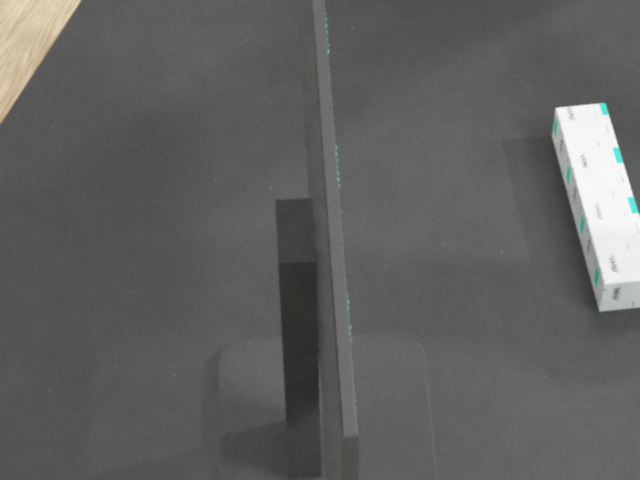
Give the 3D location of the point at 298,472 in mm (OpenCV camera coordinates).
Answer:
(-17, 179, 1396)

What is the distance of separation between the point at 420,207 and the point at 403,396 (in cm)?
20.7

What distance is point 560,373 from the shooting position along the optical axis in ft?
4.836

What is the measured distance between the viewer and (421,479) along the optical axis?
1.401 m

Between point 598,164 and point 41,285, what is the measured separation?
1.602ft

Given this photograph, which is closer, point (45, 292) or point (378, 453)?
point (378, 453)

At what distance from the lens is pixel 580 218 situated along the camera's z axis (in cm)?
154.9

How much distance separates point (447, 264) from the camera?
154.6 cm

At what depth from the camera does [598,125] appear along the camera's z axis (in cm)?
159.2

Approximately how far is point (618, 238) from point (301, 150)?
0.301m

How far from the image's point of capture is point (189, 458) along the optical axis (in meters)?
1.428

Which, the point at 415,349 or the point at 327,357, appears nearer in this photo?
the point at 327,357

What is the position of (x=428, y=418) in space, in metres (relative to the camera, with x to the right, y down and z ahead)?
(0.086, 0.141, 1.436)

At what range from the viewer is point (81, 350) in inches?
58.85

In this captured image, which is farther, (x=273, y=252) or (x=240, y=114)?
(x=240, y=114)

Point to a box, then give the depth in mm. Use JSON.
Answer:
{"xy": [600, 203], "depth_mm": 1536}

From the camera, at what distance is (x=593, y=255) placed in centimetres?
151.3

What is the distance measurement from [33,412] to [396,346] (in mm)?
298
